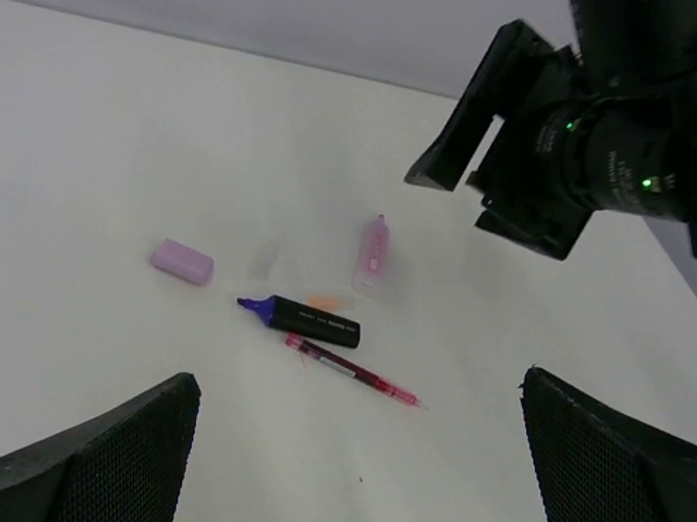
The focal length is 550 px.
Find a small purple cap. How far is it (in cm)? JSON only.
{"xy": [174, 258], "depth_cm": 40.5}
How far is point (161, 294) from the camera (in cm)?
40.1
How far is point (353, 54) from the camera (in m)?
0.703
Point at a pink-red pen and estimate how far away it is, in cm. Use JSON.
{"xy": [292, 340], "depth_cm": 41.8}
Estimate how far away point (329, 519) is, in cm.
35.7
